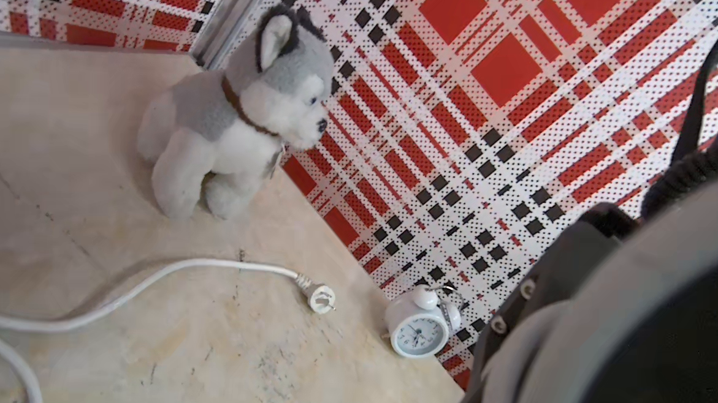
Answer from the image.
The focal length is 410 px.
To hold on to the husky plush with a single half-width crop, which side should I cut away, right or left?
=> right
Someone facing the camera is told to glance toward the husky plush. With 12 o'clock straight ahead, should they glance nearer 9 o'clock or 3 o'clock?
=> 3 o'clock
